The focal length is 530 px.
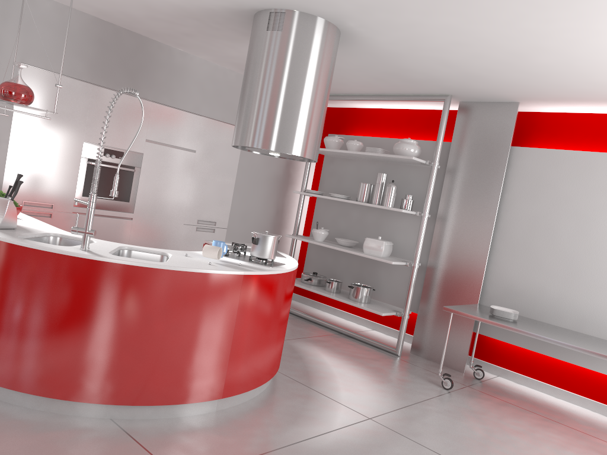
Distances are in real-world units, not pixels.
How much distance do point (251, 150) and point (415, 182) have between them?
7.45 ft

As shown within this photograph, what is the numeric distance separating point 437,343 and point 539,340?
964 millimetres

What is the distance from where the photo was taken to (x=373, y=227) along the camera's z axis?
5.92 m

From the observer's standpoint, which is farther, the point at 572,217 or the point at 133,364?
the point at 572,217

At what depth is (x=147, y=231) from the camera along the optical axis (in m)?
5.32

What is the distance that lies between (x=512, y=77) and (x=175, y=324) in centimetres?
318

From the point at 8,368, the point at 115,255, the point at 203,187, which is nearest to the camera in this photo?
the point at 8,368

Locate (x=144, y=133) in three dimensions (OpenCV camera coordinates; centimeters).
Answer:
(-155, -92, 511)

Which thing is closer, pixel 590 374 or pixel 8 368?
pixel 8 368

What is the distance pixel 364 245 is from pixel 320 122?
1.99 m

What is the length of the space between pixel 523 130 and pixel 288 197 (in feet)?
9.42

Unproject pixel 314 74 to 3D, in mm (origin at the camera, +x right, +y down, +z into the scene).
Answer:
(76, -1055, 3620)

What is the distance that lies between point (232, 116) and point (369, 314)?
278cm

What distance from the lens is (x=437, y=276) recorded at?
5.27m

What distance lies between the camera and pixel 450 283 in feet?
17.0

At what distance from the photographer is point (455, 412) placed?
3.94 m

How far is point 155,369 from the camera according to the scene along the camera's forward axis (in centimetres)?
288

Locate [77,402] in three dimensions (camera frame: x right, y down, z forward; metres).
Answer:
(-1.21, 0.94, 2.82)

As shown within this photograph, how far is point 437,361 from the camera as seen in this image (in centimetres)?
519

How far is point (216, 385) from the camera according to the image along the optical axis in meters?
3.12

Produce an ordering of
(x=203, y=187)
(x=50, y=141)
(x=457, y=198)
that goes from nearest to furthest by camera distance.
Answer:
(x=50, y=141) → (x=457, y=198) → (x=203, y=187)

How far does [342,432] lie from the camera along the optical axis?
10.6ft

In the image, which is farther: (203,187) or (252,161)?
(252,161)
